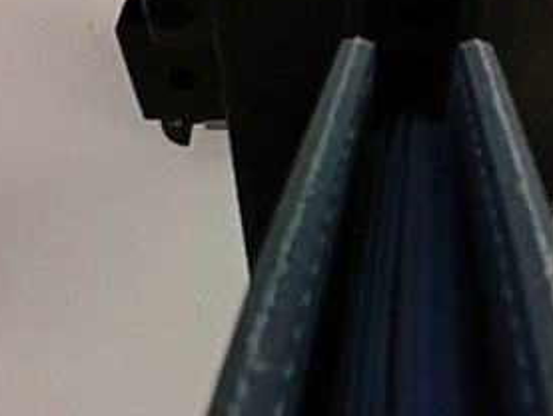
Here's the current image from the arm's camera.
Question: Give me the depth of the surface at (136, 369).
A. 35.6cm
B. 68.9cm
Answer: A. 35.6cm

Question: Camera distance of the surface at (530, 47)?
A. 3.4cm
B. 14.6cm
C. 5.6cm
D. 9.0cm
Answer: D. 9.0cm

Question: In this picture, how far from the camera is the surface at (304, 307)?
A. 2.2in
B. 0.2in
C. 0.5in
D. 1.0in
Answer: A. 2.2in

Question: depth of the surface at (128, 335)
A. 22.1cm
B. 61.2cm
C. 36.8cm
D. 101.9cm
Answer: C. 36.8cm

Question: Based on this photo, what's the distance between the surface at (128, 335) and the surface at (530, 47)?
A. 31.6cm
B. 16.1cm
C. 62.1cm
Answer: A. 31.6cm

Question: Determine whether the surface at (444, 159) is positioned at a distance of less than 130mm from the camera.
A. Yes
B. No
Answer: A. Yes

